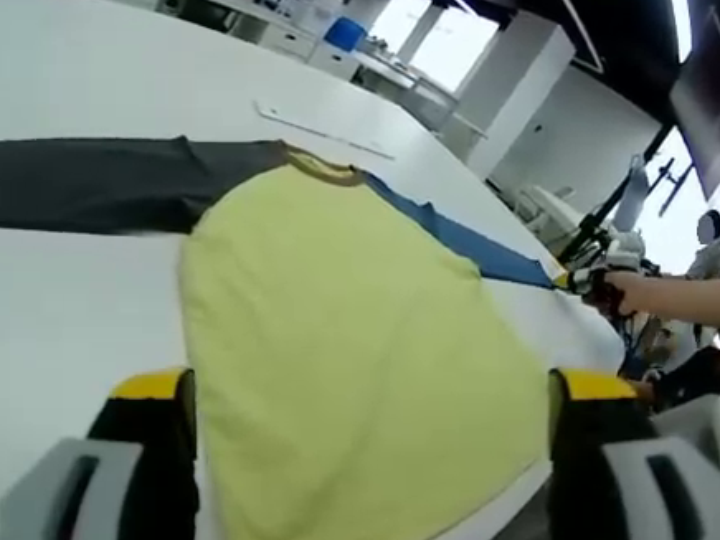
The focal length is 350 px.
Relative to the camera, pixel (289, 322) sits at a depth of 236 mm.
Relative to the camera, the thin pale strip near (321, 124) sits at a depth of 588 mm.
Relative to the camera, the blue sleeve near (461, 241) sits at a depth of 527 mm.
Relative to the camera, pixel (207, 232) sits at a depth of 249 mm.
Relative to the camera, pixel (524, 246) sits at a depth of 721 mm.
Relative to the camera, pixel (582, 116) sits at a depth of 4120 mm.
